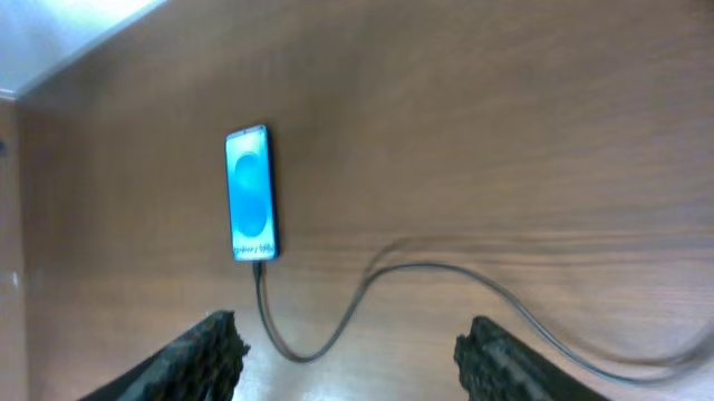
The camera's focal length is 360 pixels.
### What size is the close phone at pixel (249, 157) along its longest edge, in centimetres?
16

